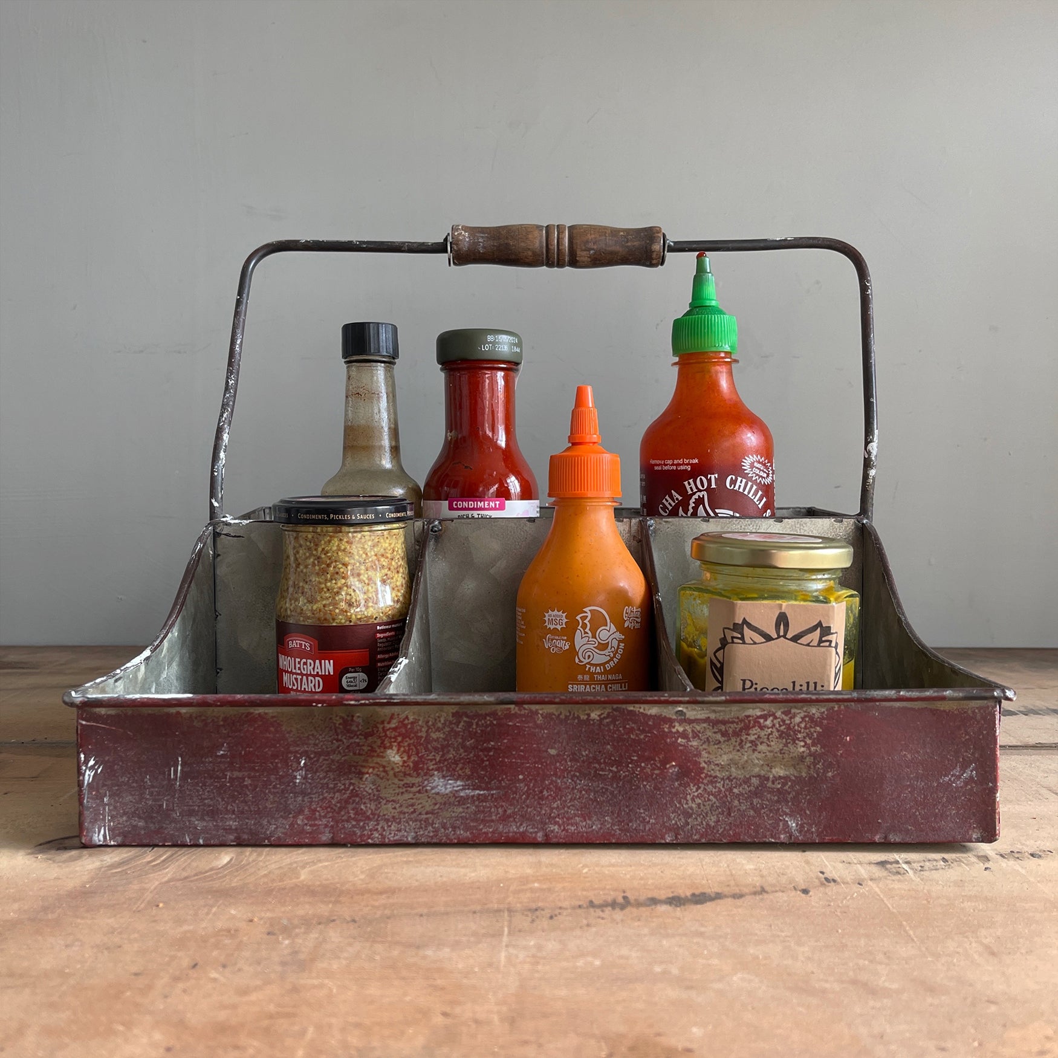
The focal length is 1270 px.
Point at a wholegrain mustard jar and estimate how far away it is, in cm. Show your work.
Location: (340, 592)
Edge pixels: (327, 693), (352, 496)
Apparent size = sqrt((352 - 327)^2 + (693 - 496)^2) = 199 px
Actual size ≈ 8.2 cm
Depth = focal length * actual size / apparent size = 1270 * 8.2 / 199 = 52.3 cm
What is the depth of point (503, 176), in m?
0.782
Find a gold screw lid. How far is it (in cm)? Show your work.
Location: (771, 549)
Edge pixels: (691, 545), (852, 555)
Apparent size = sqrt((852 - 691)^2 + (555 - 545)^2) = 161 px
Actual size ≈ 6.3 cm
Depth = focal length * actual size / apparent size = 1270 * 6.3 / 161 = 49.7 cm
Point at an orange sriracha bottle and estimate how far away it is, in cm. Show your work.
Location: (584, 579)
Edge pixels: (582, 693), (586, 386)
Apparent size = sqrt((586 - 582)^2 + (693 - 386)^2) = 307 px
Actual size ≈ 13.0 cm
Depth = focal length * actual size / apparent size = 1270 * 13.0 / 307 = 53.8 cm
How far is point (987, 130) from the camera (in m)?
0.778
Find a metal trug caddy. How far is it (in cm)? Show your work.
Location: (471, 713)
Edge pixels: (77, 688), (1011, 694)
Apparent size = sqrt((1011 - 77)^2 + (694 - 688)^2) = 934 px
Actual size ≈ 34.0 cm
Depth = focal length * actual size / apparent size = 1270 * 34.0 / 934 = 46.2 cm
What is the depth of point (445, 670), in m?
0.597
